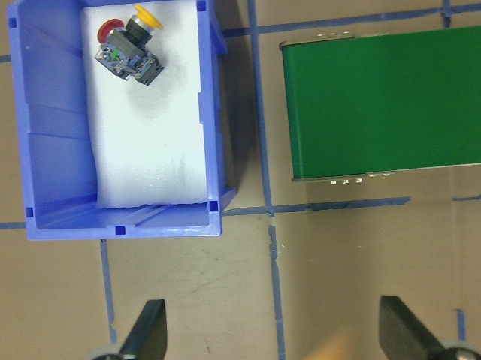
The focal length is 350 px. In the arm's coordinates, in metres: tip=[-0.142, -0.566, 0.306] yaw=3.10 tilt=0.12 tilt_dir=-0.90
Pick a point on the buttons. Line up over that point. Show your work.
Buttons: pixel (128, 56)
Spot straight below the gripper: (272, 218)
Gap right in the image ~ -0.153 m
Gap up in the image ~ 0.194 m
Image right, in the arm's axes = (cos(yaw), sin(yaw)) = (cos(3.10), sin(3.10)) = (-0.999, 0.042)
Image up, in the arm's axes = (-sin(yaw), cos(yaw)) = (-0.042, -0.999)
Move = gap right * image right + gap up * image up = -0.153 * (-0.999, 0.042) + 0.194 * (-0.042, -0.999) = (0.145, -0.200) m
Target = tip + move = (-0.142, -0.566) + (0.145, -0.200) = (0.003, -0.766) m
Distance to move = sqrt(0.145**2 + (-0.200)**2) = 0.247 m
Already lined up (within 0.02 m)? 0.247 >= 0.02, so no
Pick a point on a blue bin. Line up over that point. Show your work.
Blue bin: pixel (46, 134)
Spot straight below the gripper: (272, 218)
Gap right in the image ~ -0.240 m
Gap up in the image ~ 0.109 m
Image right, in the arm's axes = (cos(yaw), sin(yaw)) = (cos(3.10), sin(3.10)) = (-0.999, 0.042)
Image up, in the arm's axes = (-sin(yaw), cos(yaw)) = (-0.042, -0.999)
Move = gap right * image right + gap up * image up = -0.240 * (-0.999, 0.042) + 0.109 * (-0.042, -0.999) = (0.235, -0.119) m
Target = tip + move = (-0.142, -0.566) + (0.235, -0.119) = (0.093, -0.685) m
Distance to move = sqrt(0.235**2 + (-0.119)**2) = 0.263 m
Already lined up (within 0.02 m)? 0.263 >= 0.02, so no
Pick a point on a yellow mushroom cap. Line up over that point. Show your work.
Yellow mushroom cap: pixel (149, 16)
Spot straight below the gripper: (272, 218)
Gap right in the image ~ -0.128 m
Gap up in the image ~ 0.236 m
Image right, in the arm's axes = (cos(yaw), sin(yaw)) = (cos(3.10), sin(3.10)) = (-0.999, 0.042)
Image up, in the arm's axes = (-sin(yaw), cos(yaw)) = (-0.042, -0.999)
Move = gap right * image right + gap up * image up = -0.128 * (-0.999, 0.042) + 0.236 * (-0.042, -0.999) = (0.118, -0.241) m
Target = tip + move = (-0.142, -0.566) + (0.118, -0.241) = (-0.024, -0.807) m
Distance to move = sqrt(0.118**2 + (-0.241)**2) = 0.268 m
Already lined up (within 0.02 m)? 0.268 >= 0.02, so no
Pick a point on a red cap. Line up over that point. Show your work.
Red cap: pixel (110, 28)
Spot straight below the gripper: (272, 218)
Gap right in the image ~ -0.186 m
Gap up in the image ~ 0.237 m
Image right, in the arm's axes = (cos(yaw), sin(yaw)) = (cos(3.10), sin(3.10)) = (-0.999, 0.042)
Image up, in the arm's axes = (-sin(yaw), cos(yaw)) = (-0.042, -0.999)
Move = gap right * image right + gap up * image up = -0.186 * (-0.999, 0.042) + 0.237 * (-0.042, -0.999) = (0.176, -0.245) m
Target = tip + move = (-0.142, -0.566) + (0.176, -0.245) = (0.034, -0.811) m
Distance to move = sqrt(0.176**2 + (-0.245)**2) = 0.302 m
Already lined up (within 0.02 m)? 0.302 >= 0.02, so no
